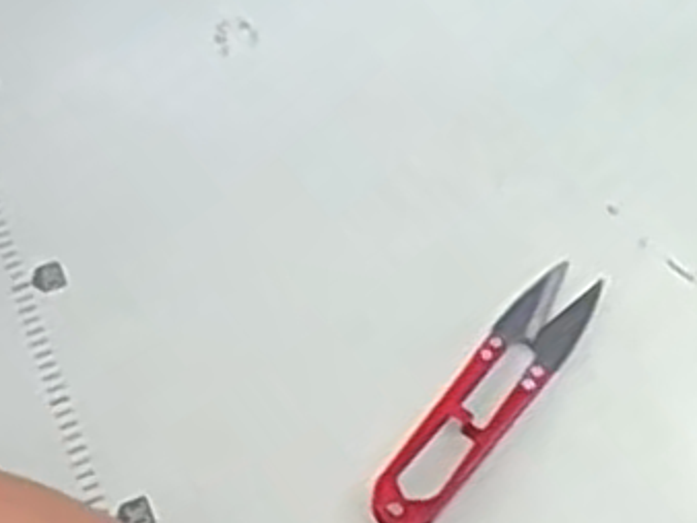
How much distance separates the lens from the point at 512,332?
49.9cm

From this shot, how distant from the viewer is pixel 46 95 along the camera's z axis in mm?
570

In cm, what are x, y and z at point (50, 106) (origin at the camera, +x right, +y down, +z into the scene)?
(-11.6, -6.0, 57.2)

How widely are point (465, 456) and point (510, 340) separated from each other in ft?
0.15

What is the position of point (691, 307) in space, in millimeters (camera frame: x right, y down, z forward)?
(117, 16, 509)

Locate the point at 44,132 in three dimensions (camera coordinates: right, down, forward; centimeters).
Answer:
(-11.9, -5.1, 57.6)

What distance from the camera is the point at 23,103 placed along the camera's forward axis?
0.57m

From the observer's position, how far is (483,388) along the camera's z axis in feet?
1.59

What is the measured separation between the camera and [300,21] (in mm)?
598

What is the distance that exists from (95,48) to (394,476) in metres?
0.21

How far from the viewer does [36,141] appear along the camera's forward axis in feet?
1.89

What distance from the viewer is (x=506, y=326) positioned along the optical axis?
0.50m

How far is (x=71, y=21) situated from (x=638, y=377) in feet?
0.81

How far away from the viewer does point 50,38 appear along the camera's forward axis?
22.03 inches

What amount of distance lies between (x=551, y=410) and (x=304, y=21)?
7.96 inches

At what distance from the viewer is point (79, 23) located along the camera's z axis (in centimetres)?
55.9
